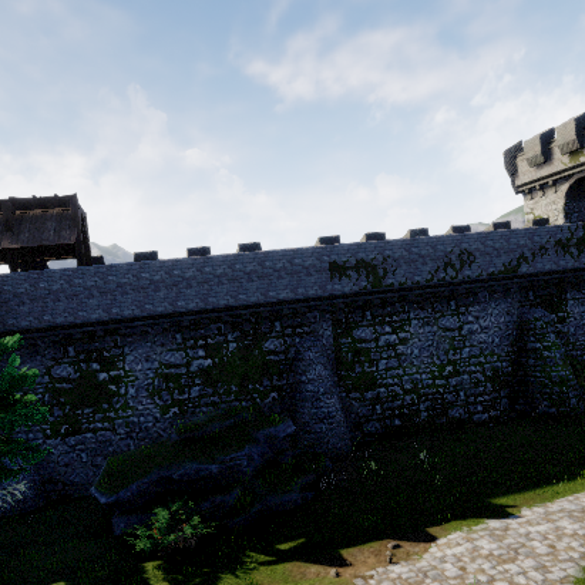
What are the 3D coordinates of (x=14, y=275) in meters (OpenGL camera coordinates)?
(-12.39, 0.74, -19.08)

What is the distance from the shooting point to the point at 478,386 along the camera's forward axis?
26.4 m

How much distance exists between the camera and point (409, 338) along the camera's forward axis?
25.3m

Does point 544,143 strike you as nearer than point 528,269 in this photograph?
No

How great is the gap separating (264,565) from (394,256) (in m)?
16.4

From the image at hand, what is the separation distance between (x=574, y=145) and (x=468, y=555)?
1072 inches

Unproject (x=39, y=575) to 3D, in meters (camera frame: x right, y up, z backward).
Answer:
(-7.72, -8.65, -12.68)

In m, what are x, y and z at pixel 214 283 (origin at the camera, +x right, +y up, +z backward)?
(-3.85, 0.36, -21.75)

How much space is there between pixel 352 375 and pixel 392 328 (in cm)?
334

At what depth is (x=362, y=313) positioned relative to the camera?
24506 millimetres

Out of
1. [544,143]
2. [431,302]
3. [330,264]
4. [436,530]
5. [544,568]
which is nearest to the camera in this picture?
[544,568]

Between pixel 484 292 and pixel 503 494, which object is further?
pixel 484 292

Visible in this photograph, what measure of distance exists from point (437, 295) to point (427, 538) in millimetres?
14367

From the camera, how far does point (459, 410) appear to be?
25.9m

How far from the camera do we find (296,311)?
2344 centimetres

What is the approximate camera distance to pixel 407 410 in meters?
25.0

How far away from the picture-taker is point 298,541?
14.3 meters

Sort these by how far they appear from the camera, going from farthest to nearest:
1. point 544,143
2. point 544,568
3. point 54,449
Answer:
1. point 544,143
2. point 54,449
3. point 544,568

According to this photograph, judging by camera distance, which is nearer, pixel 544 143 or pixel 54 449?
pixel 54 449

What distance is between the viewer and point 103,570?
12784 mm

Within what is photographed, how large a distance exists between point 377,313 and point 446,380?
5.52 meters

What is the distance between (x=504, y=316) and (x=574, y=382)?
478 cm

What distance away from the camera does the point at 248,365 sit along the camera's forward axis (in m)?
22.6
